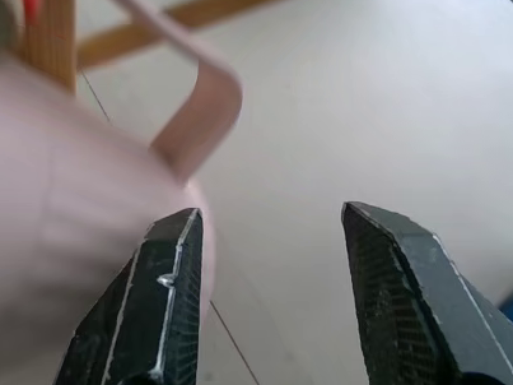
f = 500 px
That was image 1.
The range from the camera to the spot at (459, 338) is 6.3 centimeters.
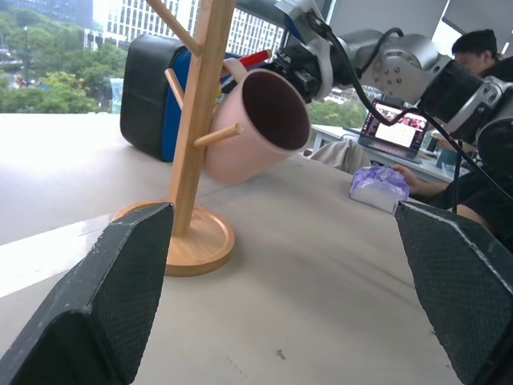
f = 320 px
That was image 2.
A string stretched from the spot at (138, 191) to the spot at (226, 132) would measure 20.3 centimeters.
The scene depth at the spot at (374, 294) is 31.8 centimeters.
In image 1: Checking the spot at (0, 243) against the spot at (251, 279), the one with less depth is the spot at (0, 243).
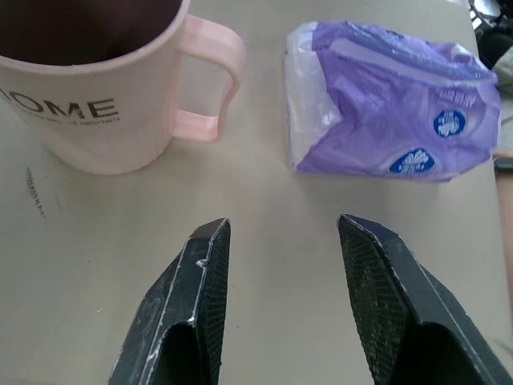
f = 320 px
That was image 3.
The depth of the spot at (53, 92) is 10.4 centimeters.
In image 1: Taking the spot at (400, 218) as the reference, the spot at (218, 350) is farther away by 9.8 centimeters.
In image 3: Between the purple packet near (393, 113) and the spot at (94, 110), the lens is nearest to the spot at (94, 110).
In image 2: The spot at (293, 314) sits 26.1 centimeters from the camera.
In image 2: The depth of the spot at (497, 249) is 6.6 centimeters.
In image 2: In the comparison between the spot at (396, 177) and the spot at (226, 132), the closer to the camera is the spot at (226, 132).
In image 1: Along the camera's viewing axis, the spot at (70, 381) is 6.1 centimeters out.
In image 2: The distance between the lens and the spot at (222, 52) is 23.1 centimeters.
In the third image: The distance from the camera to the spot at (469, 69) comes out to 18.5 centimeters.
